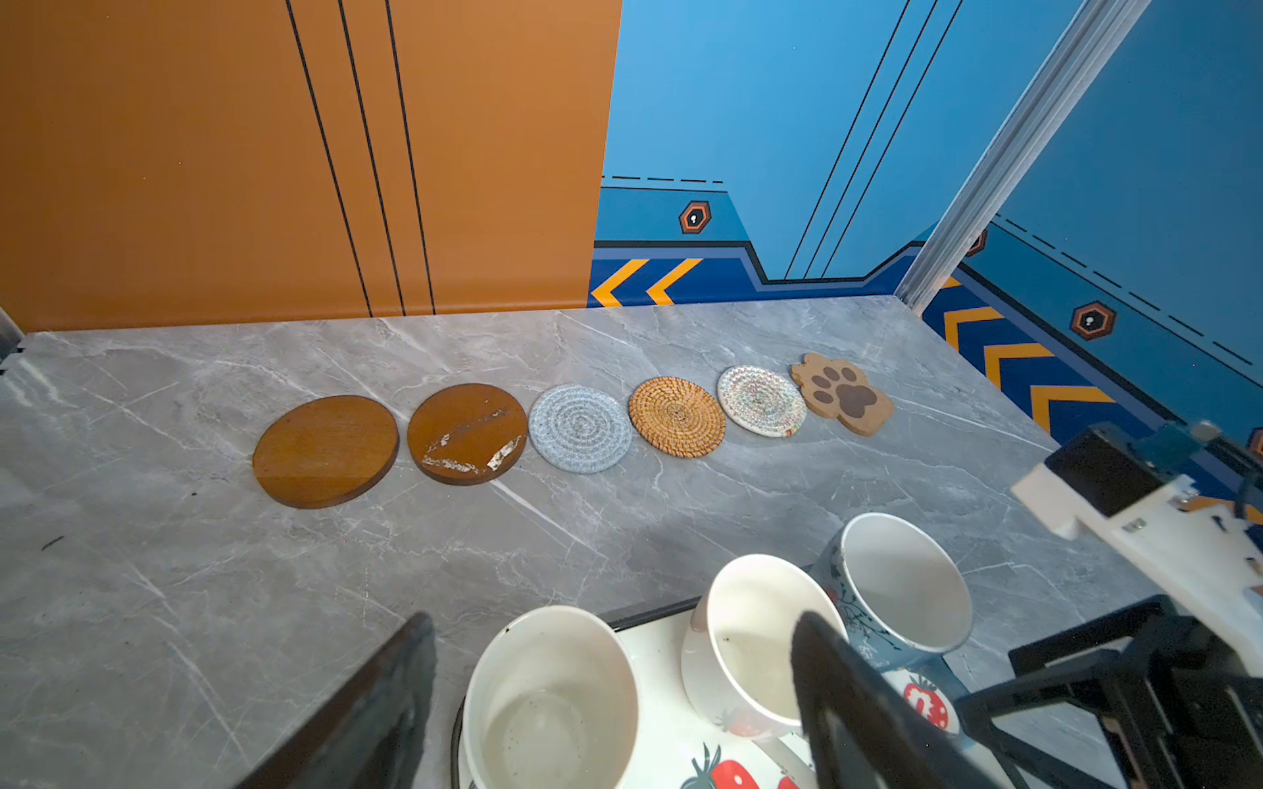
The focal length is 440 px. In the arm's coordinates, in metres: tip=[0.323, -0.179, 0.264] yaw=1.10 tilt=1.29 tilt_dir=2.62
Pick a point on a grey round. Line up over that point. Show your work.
Grey round: at (579, 428)
Going straight down, the gripper lands: below the picture
Error right in the picture ≈ 0.009 m
Error up in the picture ≈ 0.268 m
Picture right, in the arm's axes = (cos(yaw), sin(yaw)) = (cos(1.10), sin(1.10)) = (0.454, 0.891)
Picture up, in the arm's axes = (-sin(yaw), cos(yaw)) = (-0.891, 0.454)
Move = error right × picture right + error up × picture up = 0.009 × (0.454, 0.891) + 0.268 × (-0.891, 0.454) = (-0.235, 0.130) m
Target = tip + move = (0.323, -0.179) + (-0.235, 0.130) = (0.088, -0.049) m
Length of the move = √((-0.235)² + 0.130²) = 0.269 m
Lined up before the move (within 0.02 m)? 0.269 ≥ 0.02, so no
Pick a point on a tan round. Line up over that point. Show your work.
Tan round: at (676, 416)
Going straight down, the gripper lands: below the picture
Error right in the picture ≈ 0.113 m
Error up in the picture ≈ 0.299 m
Picture right, in the arm's axes = (cos(yaw), sin(yaw)) = (cos(1.10), sin(1.10)) = (0.454, 0.891)
Picture up, in the arm's axes = (-sin(yaw), cos(yaw)) = (-0.891, 0.454)
Move = error right × picture right + error up × picture up = 0.113 × (0.454, 0.891) + 0.299 × (-0.891, 0.454) = (-0.215, 0.236) m
Target = tip + move = (0.323, -0.179) + (-0.215, 0.236) = (0.108, 0.057) m
Length of the move = √((-0.215)² + 0.236²) = 0.319 m
Lined up before the move (within 0.02 m)? 0.319 ≥ 0.02, so no
